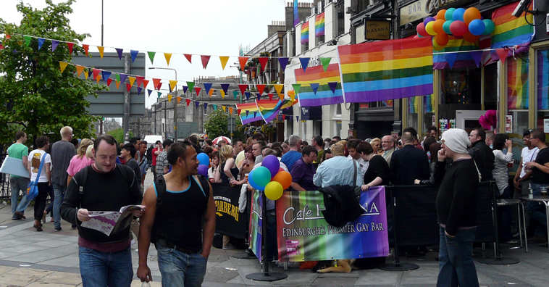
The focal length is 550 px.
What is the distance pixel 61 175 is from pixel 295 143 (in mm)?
4486

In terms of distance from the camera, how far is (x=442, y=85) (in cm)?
1459

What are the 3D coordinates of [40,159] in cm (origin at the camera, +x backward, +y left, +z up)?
(-1060, 453, -32)

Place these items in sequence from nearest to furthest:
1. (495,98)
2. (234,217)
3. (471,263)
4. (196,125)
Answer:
(471,263) < (234,217) < (495,98) < (196,125)

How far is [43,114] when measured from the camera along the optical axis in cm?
1398

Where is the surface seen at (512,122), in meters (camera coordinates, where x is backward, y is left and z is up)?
(-11.18, -4.86, 0.44)

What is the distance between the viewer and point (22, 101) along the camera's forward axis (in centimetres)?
1371

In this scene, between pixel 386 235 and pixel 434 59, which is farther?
pixel 434 59

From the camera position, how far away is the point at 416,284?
22.4ft

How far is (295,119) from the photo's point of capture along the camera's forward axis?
32.9m

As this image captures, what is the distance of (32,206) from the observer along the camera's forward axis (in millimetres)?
14031

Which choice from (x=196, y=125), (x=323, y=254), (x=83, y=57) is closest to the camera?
(x=323, y=254)

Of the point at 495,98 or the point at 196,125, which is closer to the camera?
the point at 495,98

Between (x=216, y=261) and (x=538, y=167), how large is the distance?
5275mm

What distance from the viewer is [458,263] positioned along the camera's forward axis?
5309 millimetres

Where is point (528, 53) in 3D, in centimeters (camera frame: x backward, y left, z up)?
(-1087, -504, 179)

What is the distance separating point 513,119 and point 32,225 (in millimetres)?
10031

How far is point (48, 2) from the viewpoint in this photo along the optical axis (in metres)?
14.1

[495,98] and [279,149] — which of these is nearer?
[279,149]

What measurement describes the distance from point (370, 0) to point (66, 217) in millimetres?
16783

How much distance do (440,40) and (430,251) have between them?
5.77 metres

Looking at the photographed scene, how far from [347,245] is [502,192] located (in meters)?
3.12

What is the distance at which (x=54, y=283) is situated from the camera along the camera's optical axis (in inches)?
265
